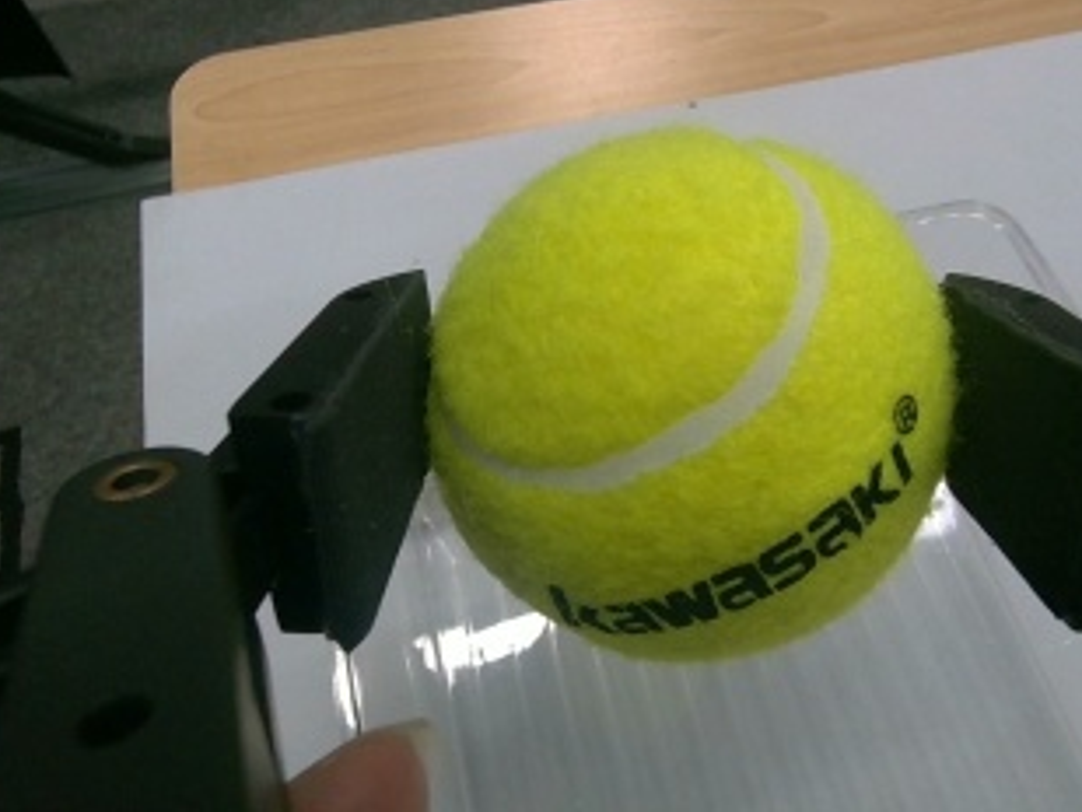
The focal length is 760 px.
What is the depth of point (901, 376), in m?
0.070
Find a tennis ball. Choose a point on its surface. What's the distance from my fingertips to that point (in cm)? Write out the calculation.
Where the fingertips would meet: pixel (667, 359), depth ≈ 10.8 cm
Tennis ball: pixel (691, 393), depth ≈ 6.4 cm
Ahead = object depth - fingertip depth = 6.4 - 10.8 = -4.4 cm
Right of the fingertips ≈ 0.0 cm
Down from the fingertips ≈ 0.5 cm
Distance = √(ahead² + right² + down²) = √((-4.4)² + 0.0² + 0.5²) = 4.4 cm
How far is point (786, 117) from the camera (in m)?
0.292
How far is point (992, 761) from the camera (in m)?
0.184
